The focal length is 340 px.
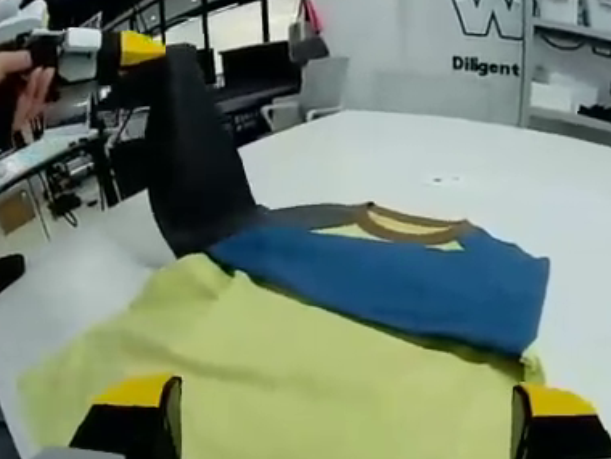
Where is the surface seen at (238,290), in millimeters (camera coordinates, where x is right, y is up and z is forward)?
(-59, -54, 293)

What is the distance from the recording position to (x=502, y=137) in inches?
29.15

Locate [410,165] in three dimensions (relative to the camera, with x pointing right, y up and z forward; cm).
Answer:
(18.6, 11.5, 57.6)

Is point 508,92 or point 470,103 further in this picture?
point 508,92

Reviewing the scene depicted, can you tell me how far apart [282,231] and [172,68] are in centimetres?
20.5

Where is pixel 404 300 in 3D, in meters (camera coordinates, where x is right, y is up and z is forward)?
(0.079, -0.057, 0.262)

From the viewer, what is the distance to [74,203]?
3046 mm

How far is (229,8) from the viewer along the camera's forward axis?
348.5 centimetres

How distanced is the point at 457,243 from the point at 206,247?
26.1 cm

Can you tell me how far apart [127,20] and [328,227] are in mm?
6010

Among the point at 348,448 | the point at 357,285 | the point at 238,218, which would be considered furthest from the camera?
the point at 238,218

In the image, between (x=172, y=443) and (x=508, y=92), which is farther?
(x=508, y=92)

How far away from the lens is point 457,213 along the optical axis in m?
0.40

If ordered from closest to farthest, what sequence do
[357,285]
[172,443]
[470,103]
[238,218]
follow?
[172,443], [357,285], [238,218], [470,103]

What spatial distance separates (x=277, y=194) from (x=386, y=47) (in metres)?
2.29

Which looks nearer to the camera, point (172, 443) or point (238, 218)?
point (172, 443)

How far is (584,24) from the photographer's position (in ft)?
4.04

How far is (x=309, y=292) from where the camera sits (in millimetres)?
281

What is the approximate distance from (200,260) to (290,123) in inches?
87.42

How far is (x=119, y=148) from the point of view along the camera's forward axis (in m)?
2.35

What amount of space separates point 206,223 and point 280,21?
3.72 m

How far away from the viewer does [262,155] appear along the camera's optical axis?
709mm

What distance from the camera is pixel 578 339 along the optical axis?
0.631 feet
